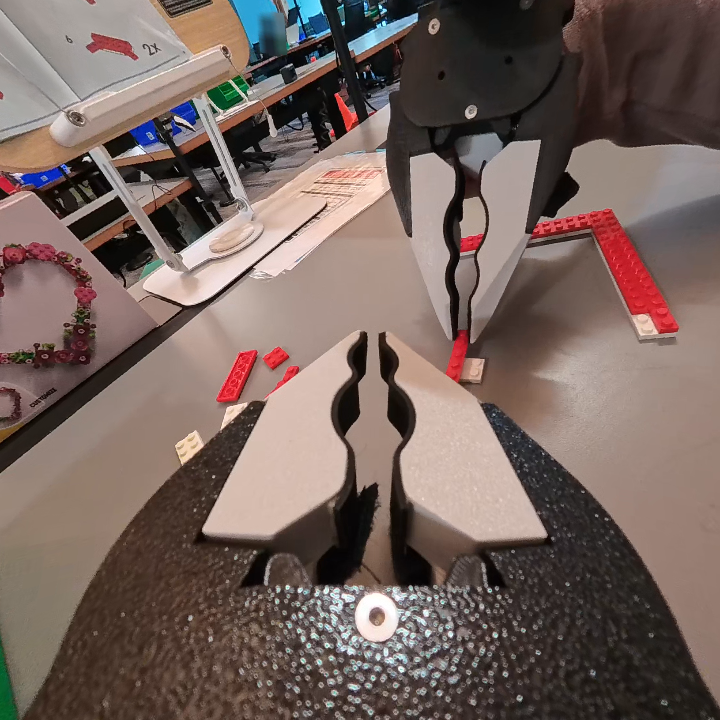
Now determine: the point at column 611, row 528 or the point at column 481, row 21, which is farther from the camera?
[A] the point at column 611, row 528
[B] the point at column 481, row 21
Answer: B
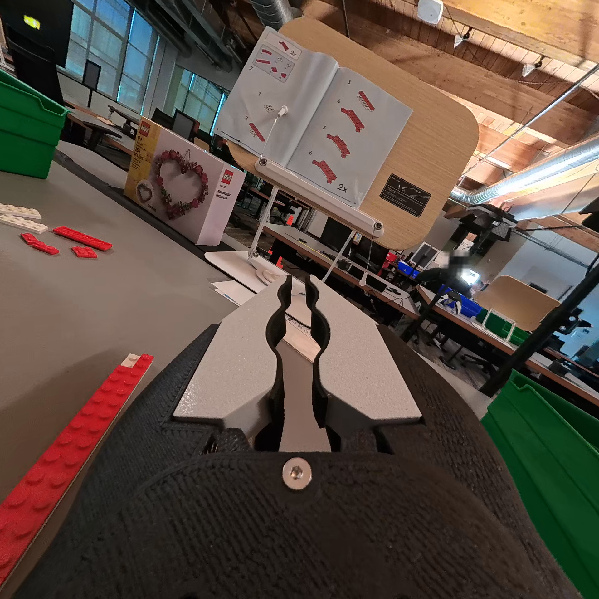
Now determine: the point at column 262, row 253 or the point at column 373, row 11, which is farther from the camera?
[A] the point at column 262, row 253
[B] the point at column 373, row 11
Answer: B
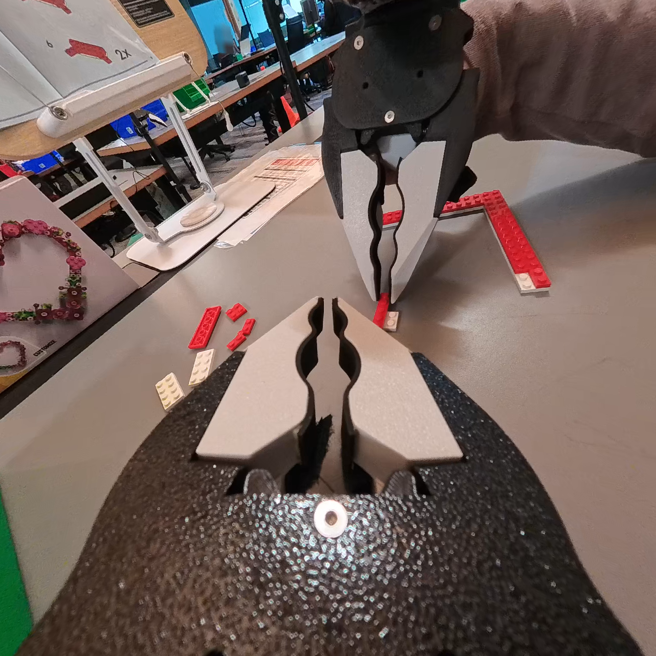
Now determine: the point at column 242, row 346 or the point at column 273, row 208, which is farther from the camera?
[A] the point at column 242, row 346
[B] the point at column 273, row 208
Answer: B
